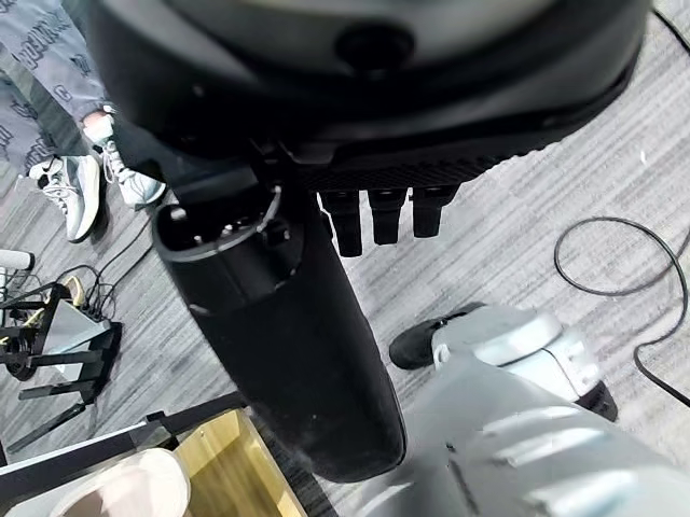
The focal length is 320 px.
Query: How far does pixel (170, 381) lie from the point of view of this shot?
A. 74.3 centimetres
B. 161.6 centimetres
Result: A. 74.3 centimetres
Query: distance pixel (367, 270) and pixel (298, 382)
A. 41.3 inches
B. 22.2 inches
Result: B. 22.2 inches
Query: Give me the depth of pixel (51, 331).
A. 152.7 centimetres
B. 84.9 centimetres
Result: B. 84.9 centimetres
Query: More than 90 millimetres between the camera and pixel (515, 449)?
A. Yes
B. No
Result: A. Yes
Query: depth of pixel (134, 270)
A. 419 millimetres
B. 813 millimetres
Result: B. 813 millimetres
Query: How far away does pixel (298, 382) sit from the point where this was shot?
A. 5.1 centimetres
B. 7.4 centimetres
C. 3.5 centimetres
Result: B. 7.4 centimetres
